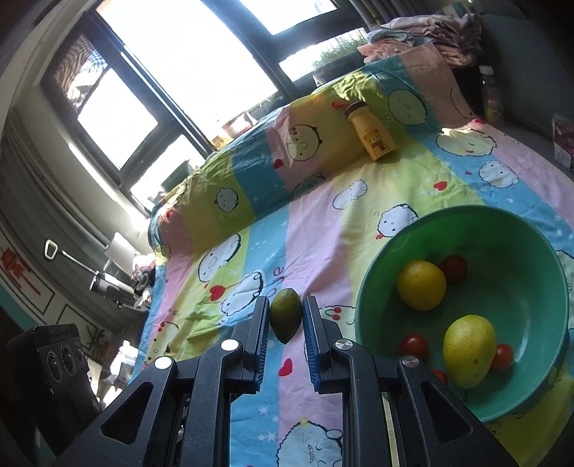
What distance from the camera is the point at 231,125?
1.144 metres

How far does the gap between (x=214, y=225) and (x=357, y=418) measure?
661mm

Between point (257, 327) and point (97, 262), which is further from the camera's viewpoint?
point (97, 262)

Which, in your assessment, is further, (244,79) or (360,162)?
(244,79)

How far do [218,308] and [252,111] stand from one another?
1.119 metres

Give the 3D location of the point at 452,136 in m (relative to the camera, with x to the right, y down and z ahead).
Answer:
(0.383, -0.250, 0.355)

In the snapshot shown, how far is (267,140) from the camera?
1.793 ft

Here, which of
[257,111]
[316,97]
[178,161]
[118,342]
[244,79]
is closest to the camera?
[316,97]

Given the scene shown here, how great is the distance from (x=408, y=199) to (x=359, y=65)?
117.0 centimetres

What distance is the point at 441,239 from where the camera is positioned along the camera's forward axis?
0.202 metres

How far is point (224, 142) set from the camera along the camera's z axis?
3.980 feet

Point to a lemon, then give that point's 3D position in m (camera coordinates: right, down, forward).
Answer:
[422,285], at (0.131, 0.038, 0.182)

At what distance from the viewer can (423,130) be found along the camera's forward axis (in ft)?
1.375

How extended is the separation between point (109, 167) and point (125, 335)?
159.7cm

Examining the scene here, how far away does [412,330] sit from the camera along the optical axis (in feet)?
0.633

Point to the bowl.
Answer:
(531, 395)

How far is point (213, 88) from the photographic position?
95.8 cm

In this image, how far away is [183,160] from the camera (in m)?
1.182

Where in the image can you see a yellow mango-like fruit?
(468, 350)

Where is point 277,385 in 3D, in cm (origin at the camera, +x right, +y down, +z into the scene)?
(-1.0, 17.8, 24.2)
